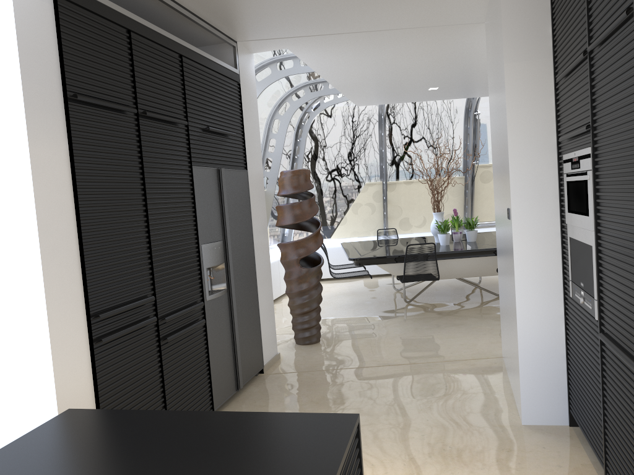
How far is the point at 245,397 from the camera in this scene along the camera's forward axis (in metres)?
4.31

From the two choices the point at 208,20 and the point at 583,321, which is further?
the point at 208,20

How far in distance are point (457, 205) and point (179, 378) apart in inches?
309

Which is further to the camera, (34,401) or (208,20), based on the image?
(208,20)

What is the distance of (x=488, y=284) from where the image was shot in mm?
8509

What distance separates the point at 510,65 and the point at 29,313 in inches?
115

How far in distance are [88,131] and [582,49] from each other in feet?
7.94

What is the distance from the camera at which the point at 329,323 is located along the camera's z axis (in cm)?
666

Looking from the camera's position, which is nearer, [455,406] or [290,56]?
[455,406]

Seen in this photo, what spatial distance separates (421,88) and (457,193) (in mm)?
3278

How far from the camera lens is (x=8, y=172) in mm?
2395

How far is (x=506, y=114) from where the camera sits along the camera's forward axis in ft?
11.0

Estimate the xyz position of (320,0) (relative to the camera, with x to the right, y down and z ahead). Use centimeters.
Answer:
(2, -167, 387)

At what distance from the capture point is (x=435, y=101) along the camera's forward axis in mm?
9567

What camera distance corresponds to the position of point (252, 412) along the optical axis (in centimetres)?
172

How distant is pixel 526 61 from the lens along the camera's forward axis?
3.27 m

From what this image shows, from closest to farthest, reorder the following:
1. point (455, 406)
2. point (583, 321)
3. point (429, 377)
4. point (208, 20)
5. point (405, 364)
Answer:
point (583, 321) → point (455, 406) → point (208, 20) → point (429, 377) → point (405, 364)

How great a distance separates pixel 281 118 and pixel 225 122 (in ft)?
13.3

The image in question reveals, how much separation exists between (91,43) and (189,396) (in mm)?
2190

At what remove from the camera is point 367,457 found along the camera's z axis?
125 inches

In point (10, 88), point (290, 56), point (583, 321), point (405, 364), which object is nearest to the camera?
point (10, 88)

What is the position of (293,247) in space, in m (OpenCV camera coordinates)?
(-0.24, 0.10, 5.58)

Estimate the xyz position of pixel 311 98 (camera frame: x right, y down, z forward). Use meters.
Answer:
(-0.09, -2.08, 8.18)
